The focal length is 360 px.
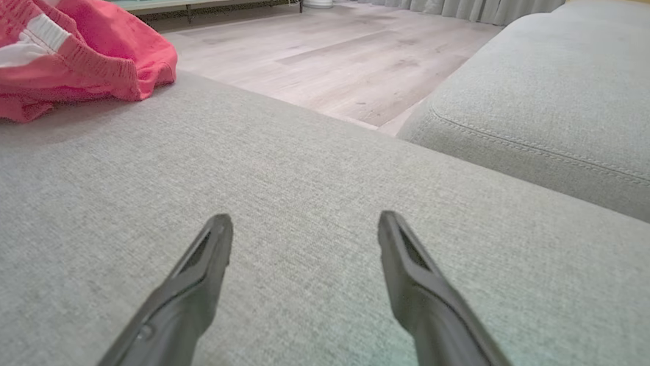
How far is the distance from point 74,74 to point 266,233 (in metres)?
0.168

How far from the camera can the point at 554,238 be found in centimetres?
17.6

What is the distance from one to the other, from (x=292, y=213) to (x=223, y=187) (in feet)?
0.129

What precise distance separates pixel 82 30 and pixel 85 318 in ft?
0.961

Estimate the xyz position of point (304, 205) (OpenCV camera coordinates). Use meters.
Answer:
(-0.010, 0.011, 0.172)

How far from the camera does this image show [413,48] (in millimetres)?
2166

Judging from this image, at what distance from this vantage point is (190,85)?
0.326 meters

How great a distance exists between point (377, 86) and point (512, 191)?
1.388 m

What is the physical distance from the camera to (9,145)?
0.640ft

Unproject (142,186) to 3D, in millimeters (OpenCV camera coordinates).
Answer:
(-89, 2, 171)

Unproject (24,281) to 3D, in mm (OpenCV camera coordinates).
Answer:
(-106, 35, 118)

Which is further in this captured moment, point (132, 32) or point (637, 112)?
point (637, 112)

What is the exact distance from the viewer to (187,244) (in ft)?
0.461

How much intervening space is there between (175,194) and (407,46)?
2.241 metres

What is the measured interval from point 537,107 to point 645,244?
0.882 ft

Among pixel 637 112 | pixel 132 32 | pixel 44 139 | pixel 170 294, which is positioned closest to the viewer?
pixel 170 294

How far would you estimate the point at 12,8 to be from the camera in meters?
0.195

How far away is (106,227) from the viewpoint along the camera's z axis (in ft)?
0.475

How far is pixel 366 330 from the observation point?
0.116m

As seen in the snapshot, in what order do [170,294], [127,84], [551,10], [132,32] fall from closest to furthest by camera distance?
[170,294]
[127,84]
[132,32]
[551,10]

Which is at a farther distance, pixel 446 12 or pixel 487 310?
pixel 446 12

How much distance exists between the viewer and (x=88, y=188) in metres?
0.167

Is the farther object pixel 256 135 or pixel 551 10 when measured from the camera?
pixel 551 10
